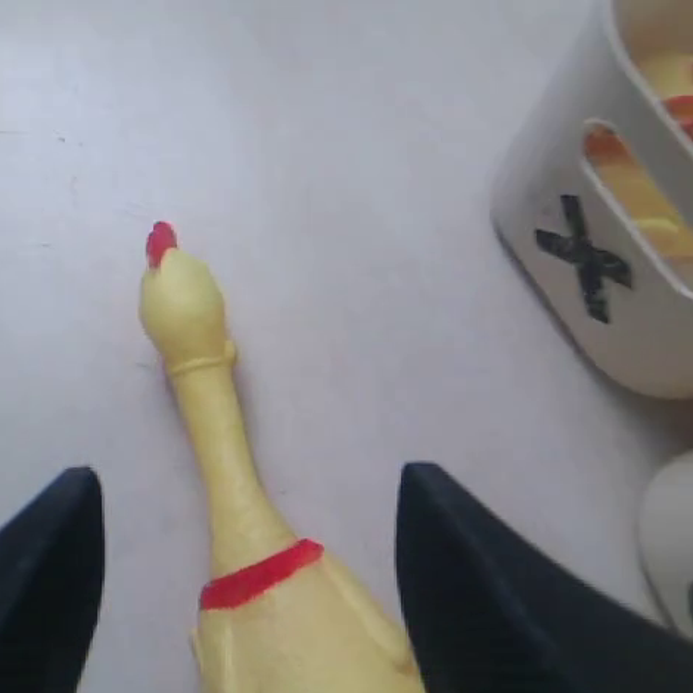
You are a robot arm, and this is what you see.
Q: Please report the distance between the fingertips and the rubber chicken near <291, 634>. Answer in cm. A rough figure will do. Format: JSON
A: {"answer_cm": 17}
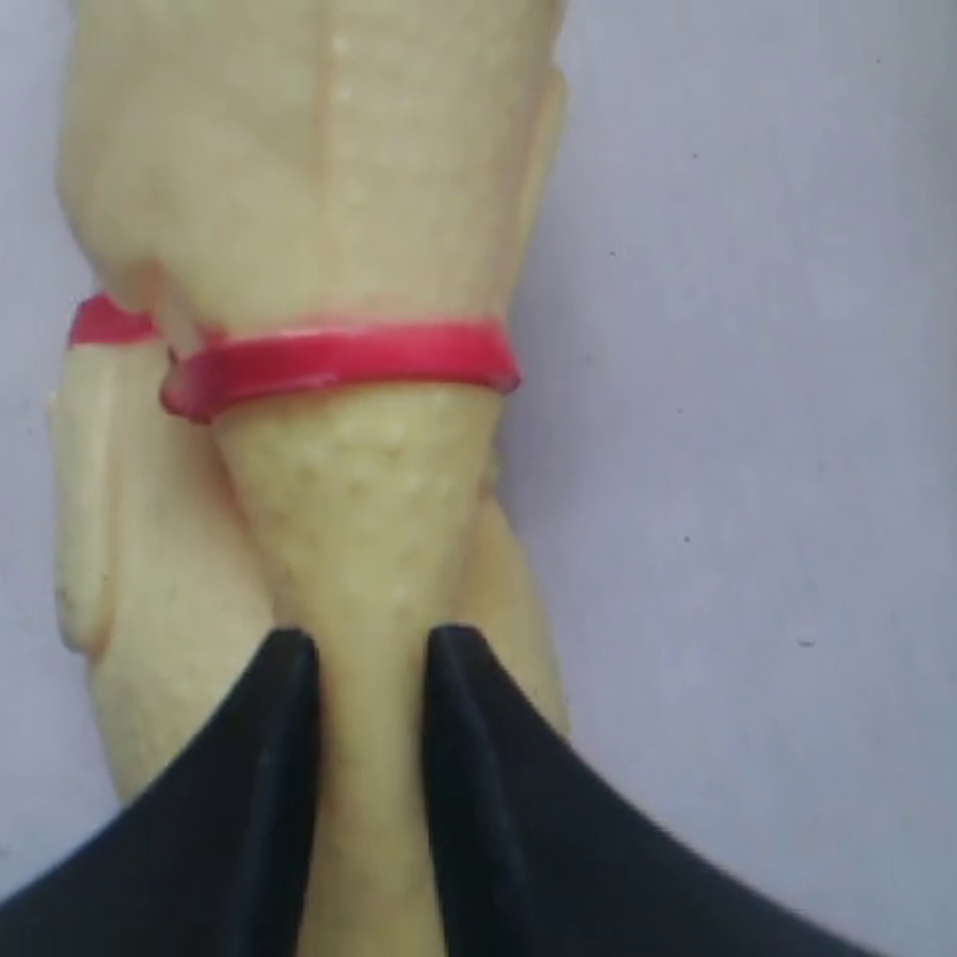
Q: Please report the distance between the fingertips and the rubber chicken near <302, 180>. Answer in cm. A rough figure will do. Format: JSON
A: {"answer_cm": 6}
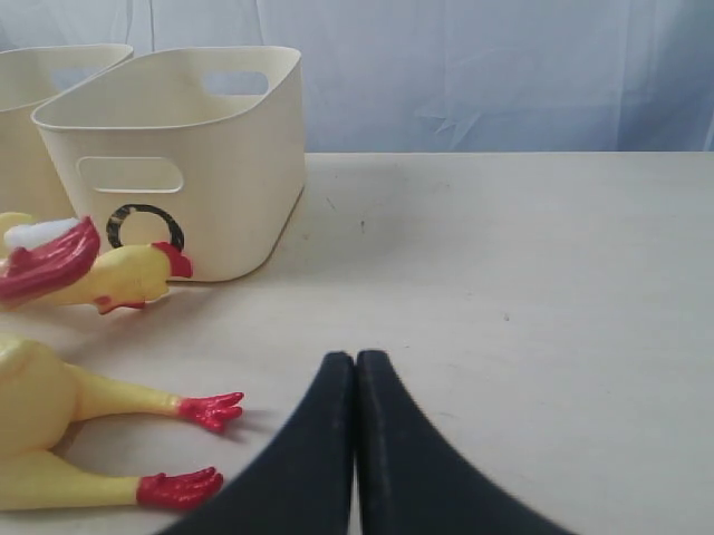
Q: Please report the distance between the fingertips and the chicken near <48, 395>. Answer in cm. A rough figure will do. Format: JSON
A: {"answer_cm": 26}
